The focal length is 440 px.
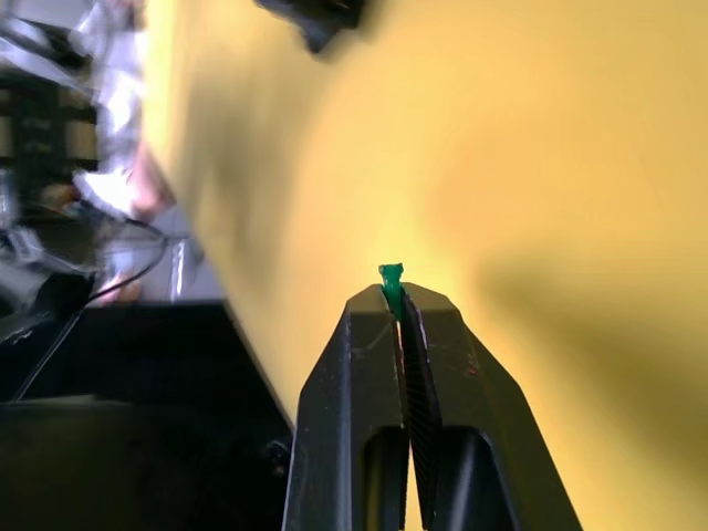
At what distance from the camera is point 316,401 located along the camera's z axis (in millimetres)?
65

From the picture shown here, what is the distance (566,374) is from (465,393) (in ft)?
0.11

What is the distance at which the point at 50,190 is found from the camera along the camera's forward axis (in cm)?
22.3

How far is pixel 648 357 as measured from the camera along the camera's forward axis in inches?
2.94

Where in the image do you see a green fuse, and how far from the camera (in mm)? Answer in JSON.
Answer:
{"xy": [389, 276], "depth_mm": 96}

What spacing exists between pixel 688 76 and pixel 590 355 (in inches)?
1.98

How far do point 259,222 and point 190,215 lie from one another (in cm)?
14.3

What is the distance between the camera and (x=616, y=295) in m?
0.08

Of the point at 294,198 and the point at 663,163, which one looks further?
the point at 294,198

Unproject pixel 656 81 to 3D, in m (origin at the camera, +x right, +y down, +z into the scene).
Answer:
(0.050, -0.030, 0.072)

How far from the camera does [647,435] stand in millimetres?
76

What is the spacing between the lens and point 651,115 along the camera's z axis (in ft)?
0.24

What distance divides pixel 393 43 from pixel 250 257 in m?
0.14

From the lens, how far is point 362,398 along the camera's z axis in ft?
0.20

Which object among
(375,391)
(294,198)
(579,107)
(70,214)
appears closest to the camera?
(375,391)

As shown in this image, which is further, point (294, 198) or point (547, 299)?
point (294, 198)

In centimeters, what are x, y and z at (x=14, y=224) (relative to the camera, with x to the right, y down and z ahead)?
(-17.6, -1.9, 22.0)

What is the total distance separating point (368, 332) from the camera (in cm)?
7.3
